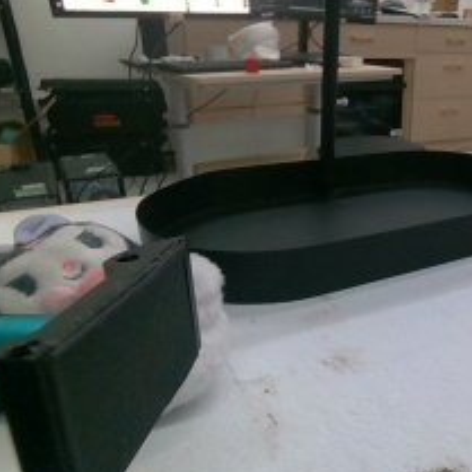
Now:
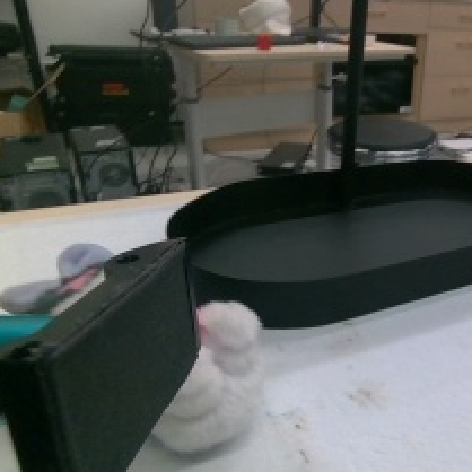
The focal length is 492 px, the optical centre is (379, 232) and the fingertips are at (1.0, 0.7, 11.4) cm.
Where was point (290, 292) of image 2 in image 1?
[263, 263]
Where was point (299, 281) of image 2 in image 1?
[272, 250]
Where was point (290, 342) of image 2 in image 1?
[263, 315]
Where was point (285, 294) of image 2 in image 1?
[258, 266]
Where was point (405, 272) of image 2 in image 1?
[384, 243]
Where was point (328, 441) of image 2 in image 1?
[299, 404]
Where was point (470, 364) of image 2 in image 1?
[453, 331]
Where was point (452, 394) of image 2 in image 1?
[434, 357]
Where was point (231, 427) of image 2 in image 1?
[193, 393]
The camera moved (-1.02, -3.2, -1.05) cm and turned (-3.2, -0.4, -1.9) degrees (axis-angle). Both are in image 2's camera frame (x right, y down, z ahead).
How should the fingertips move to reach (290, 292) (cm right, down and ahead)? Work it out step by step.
Same point in image 1: (263, 263)
Lens distortion: small
Without the rotation = (263, 263) rotated by (3.2, 0.4, 1.9) degrees = (266, 232)
Shift in y = 232 - 292 = -60 px
Pixels from centre = 232 - 232 = 0 px
Depth = (focal length * move down - pixels from centre * move ahead) / shift = (492 * (-3.2) - 0 * (-1.05)) / (-60) = (-1574.4 - 0) / (-60) = -1574.4 / (-60) = 26.2 cm
Right of the camera = (x - centre x) * depth / focal length = (290 - 379) * 26.2 / 492 = -4.7 cm
Down from the camera = (y - centre y) * depth / focal length = (292 - 232) * 26.2 / 492 = 3.2 cm
Offset = (right, down, depth) - fingertips = (-4.7, 3.2, 26.2) - (1.0, 0.7, 11.4) = (-5.7, 2.5, 14.8) cm
Would the fingertips close on that exact spot? no
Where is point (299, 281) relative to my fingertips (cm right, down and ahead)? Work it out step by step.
Same point in image 1: (272, 250)
Lens distortion: small
Without the rotation = (272, 250) rotated by (3.2, 0.4, 1.9) degrees = (276, 219)
Shift in y = 219 - 281 = -62 px
Pixels from centre = 219 - 232 = -13 px
Depth = (focal length * move down - pixels from centre * move ahead) / shift = (492 * (-3.2) - (-13) * (-1.05)) / (-62) = (-1574.4 - 13.65) / (-62) = -1588.05 / (-62) = 25.6 cm
Right of the camera = (x - centre x) * depth / focal length = (299 - 379) * 25.6 / 492 = -4.2 cm
Down from the camera = (y - centre y) * depth / focal length = (281 - 232) * 25.6 / 492 = 2.5 cm
Offset = (right, down, depth) - fingertips = (-4.2, 2.5, 25.6) - (1.0, 0.7, 11.4) = (-5.2, 1.8, 14.2) cm
Would the fingertips close on that exact spot? no
